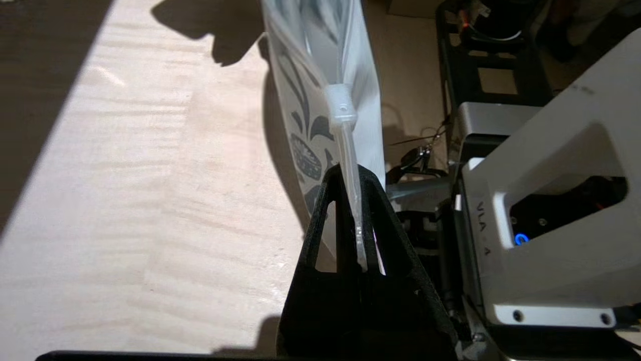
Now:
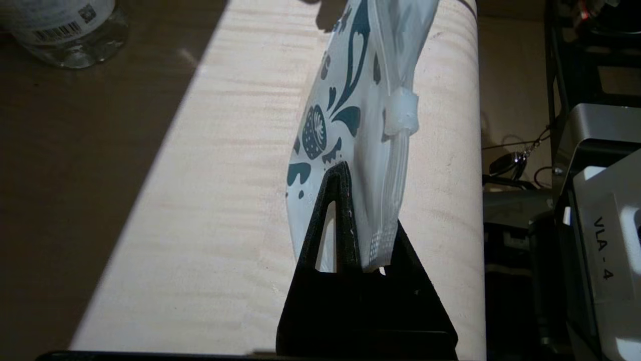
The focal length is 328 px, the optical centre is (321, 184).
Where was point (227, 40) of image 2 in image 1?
[105, 56]
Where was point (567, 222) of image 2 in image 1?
[458, 208]
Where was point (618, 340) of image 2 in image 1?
[495, 306]
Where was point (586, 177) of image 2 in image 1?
[470, 168]
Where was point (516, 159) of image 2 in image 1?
[421, 153]
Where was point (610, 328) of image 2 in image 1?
[489, 296]
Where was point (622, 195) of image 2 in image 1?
[494, 182]
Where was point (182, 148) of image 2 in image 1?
[56, 175]
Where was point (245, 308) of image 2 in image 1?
[129, 333]
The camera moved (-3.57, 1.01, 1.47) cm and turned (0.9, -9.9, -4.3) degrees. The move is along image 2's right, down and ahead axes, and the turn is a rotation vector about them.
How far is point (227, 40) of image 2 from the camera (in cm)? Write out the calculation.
In image 1: (105, 56)
Lens distortion: small
Corrected for the turn = (105, 56) rotated by (-0.9, 9.9, 4.3) degrees = (188, 60)
Parallax in x = 188 - 227 = -39 px
Pixels from centre = 188 - 321 = -133 px
Depth = (focal length * move right - pixels from centre * move ahead) / parallax = (328 * (-3.57) - (-133) * 1.47) / (-39) = (-1170.96 - (-195.51)) / (-39) = -975.45 / (-39) = 25.0 cm
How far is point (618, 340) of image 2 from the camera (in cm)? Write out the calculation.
In image 1: (495, 306)
Lens distortion: small
Corrected for the turn = (495, 306) rotated by (-0.9, 9.9, 4.3) degrees = (566, 343)
Parallax in x = 566 - 618 = -52 px
Pixels from centre = 566 - 321 = 245 px
Depth = (focal length * move right - pixels from centre * move ahead) / parallax = (328 * (-3.57) - 245 * 1.47) / (-52) = (-1170.96 - 360.15) / (-52) = -1531.11 / (-52) = 29.4 cm
